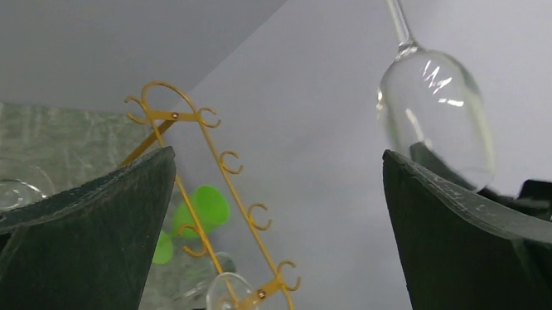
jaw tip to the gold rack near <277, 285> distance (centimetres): 29.8
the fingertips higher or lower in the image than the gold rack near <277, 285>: higher
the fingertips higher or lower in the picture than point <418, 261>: higher
